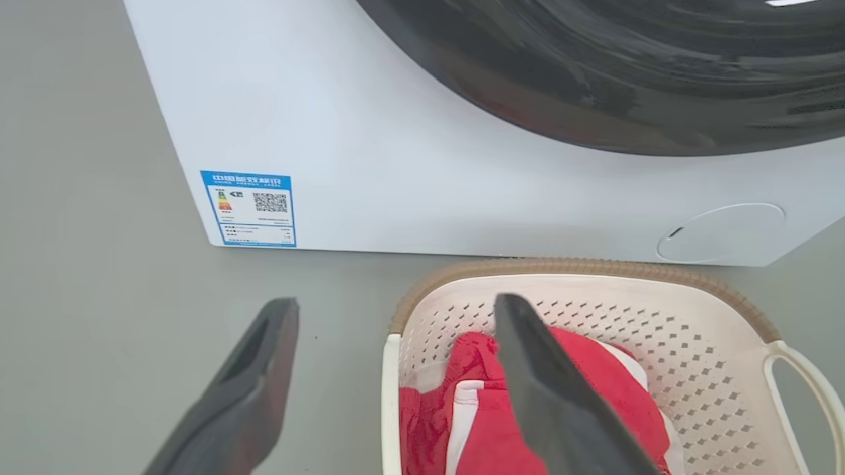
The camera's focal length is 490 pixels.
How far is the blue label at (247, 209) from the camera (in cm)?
42.5
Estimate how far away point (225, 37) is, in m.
0.28
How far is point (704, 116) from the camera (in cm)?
29.0
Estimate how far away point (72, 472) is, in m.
0.38
